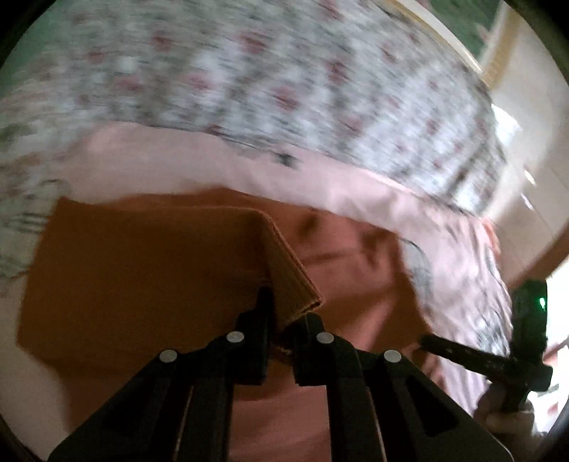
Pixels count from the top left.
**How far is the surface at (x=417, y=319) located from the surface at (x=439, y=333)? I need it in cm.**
About 8.3 cm, straight-line.

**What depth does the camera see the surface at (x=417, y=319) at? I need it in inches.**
It's 10.3 in away.

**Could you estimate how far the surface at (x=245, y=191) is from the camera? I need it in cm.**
Roughly 29.8 cm from the viewpoint.

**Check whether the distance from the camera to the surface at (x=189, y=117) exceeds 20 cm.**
yes

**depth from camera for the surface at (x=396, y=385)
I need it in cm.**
Maybe 5.0 cm.

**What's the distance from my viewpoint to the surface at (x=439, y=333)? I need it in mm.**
About 274 mm from the camera.

